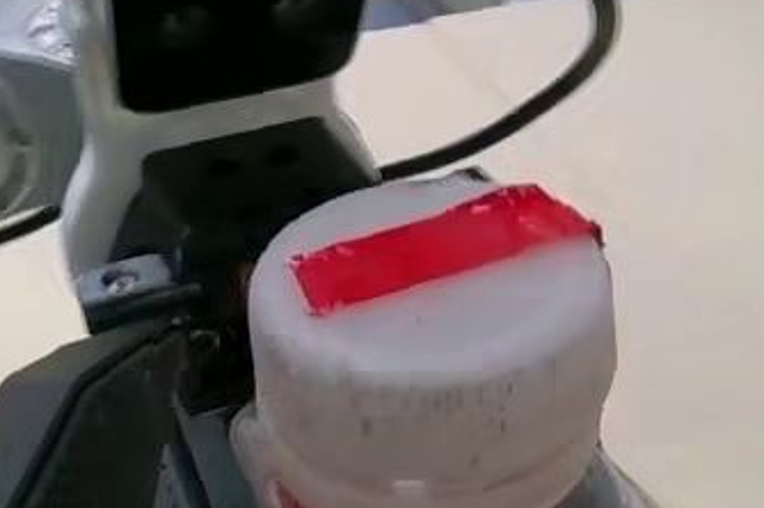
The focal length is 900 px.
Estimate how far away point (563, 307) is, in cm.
9.0
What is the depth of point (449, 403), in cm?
8.3
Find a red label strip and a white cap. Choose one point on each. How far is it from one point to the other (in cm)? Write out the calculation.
Red label strip: at (492, 227), depth ≈ 9.8 cm
White cap: at (433, 410), depth ≈ 8.3 cm
Offset across the image ≈ 1.9 cm
Depth offset = 9.8 - 8.3 = 1.5 cm
Distance = √(offset across the image² + depth offset²) = √(1.9² + 1.5²) = 2.4 cm
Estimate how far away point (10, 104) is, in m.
0.231
